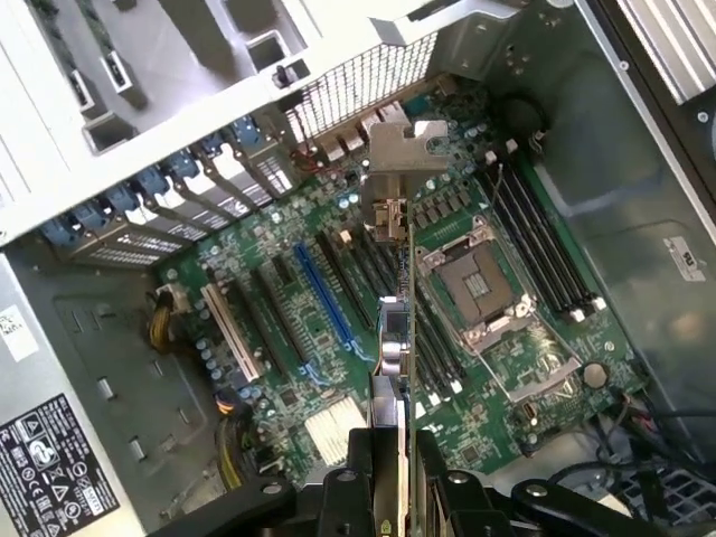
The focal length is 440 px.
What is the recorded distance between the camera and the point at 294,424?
36.3cm

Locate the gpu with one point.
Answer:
(393,336)

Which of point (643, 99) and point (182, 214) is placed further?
point (182, 214)

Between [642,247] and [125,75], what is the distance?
16.55 inches

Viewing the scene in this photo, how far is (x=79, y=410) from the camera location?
8.66 inches

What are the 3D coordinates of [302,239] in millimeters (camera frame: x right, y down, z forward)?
(-46, -28, 372)

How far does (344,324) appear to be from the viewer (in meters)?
0.358

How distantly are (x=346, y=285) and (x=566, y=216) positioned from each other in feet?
0.632

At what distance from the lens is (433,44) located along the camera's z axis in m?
0.294

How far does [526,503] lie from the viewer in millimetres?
88

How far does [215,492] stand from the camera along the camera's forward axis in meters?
0.298

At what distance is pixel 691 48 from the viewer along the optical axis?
0.405 metres

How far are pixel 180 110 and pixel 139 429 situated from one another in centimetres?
27.7

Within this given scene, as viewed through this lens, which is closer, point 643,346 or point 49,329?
point 49,329

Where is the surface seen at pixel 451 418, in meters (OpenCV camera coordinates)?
(0.077, 0.119, 0.359)

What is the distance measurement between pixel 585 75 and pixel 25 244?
329mm

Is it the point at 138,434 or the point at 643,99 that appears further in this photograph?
the point at 138,434

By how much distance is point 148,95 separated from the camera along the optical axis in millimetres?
393
